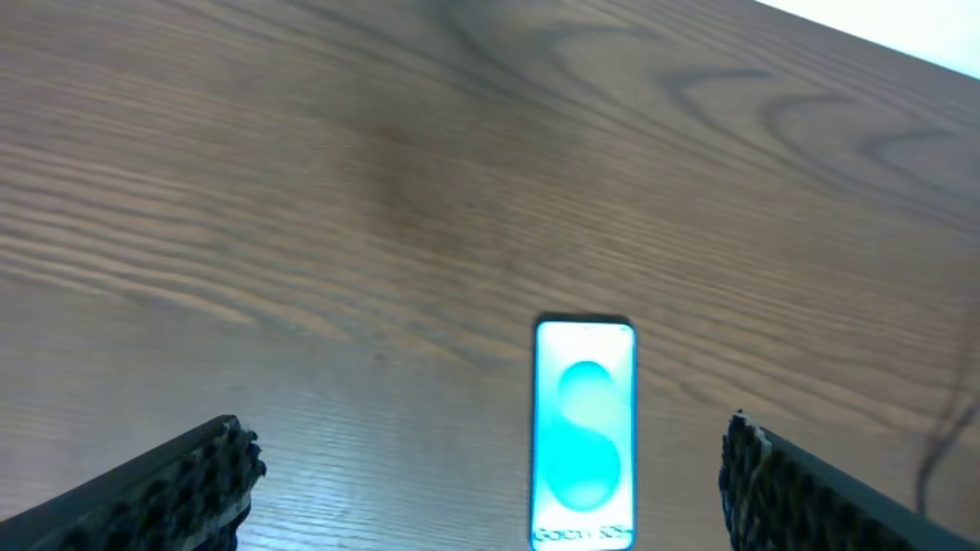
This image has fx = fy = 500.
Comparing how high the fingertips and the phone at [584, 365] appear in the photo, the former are lower.
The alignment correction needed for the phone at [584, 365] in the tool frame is 6.4 cm to the right and 13.9 cm down.
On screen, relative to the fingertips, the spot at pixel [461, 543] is lower.
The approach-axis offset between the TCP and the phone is 21.7 cm.
